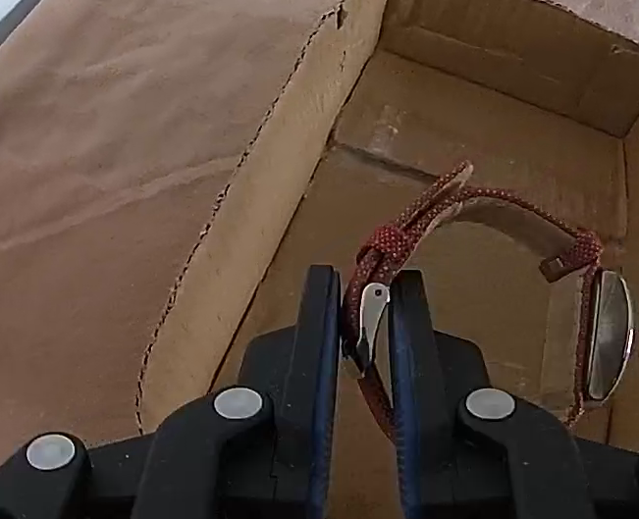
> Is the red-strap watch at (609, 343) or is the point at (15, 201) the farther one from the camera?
The point at (15, 201)
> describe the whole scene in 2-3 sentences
A black two-jaw gripper is positioned around the strap of a wristwatch, near its metal buckle. The watch has a dotted red strap and a shiny metal case, and it is over the inside of an open cardboard box. A brown cardboard flap with a rough perforated edge takes up the left side.
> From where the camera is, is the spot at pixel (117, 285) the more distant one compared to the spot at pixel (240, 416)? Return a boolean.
True
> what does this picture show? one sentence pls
A black robotic gripper has its jaws on either side of a red watch strap, above an open cardboard box.
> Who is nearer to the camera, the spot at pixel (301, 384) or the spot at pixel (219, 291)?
The spot at pixel (301, 384)
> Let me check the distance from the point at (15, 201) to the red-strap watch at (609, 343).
242 mm
